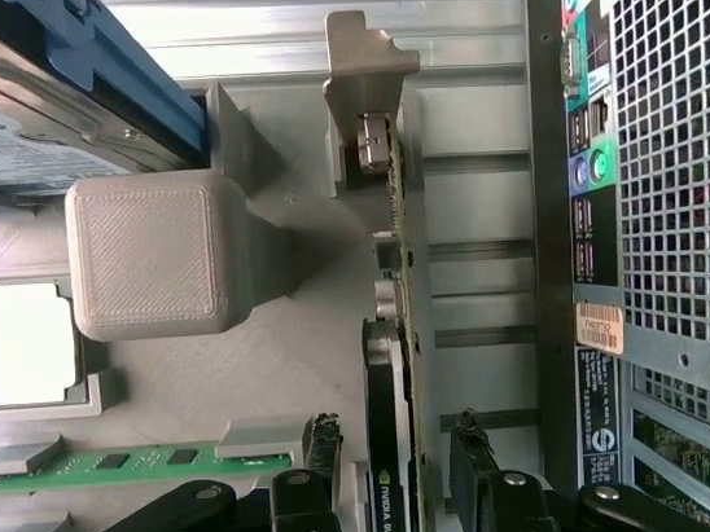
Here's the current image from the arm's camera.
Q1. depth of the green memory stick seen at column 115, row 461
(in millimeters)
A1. 213

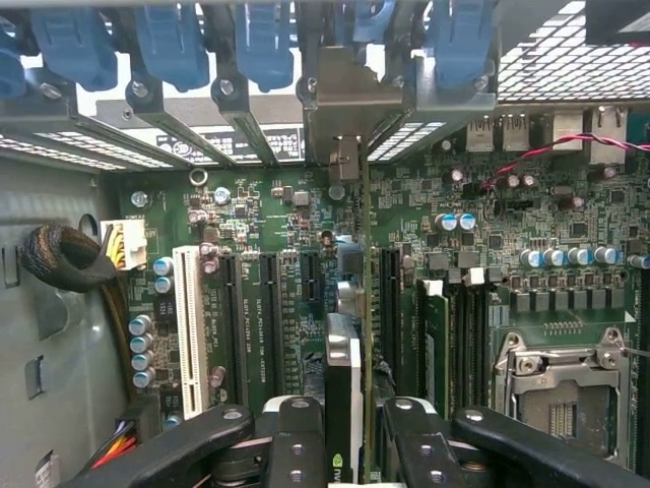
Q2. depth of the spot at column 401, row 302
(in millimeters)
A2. 210

